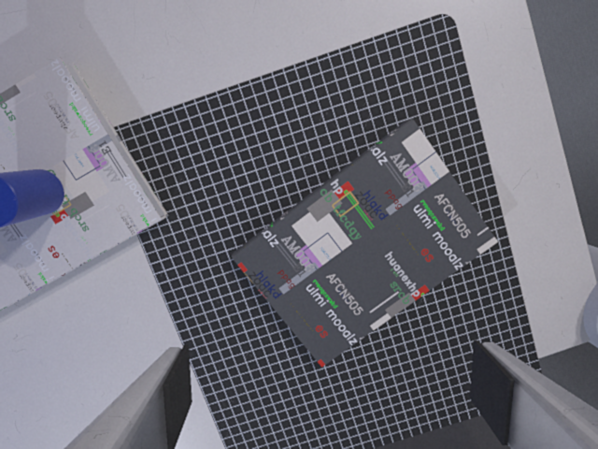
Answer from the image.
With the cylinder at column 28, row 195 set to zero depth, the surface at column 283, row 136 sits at six centimetres.
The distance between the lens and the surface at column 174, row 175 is thirty-six centimetres.
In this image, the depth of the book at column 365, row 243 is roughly thirty-six centimetres.
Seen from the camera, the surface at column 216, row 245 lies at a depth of thirty-eight centimetres.
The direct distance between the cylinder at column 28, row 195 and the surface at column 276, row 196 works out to eighteen centimetres.
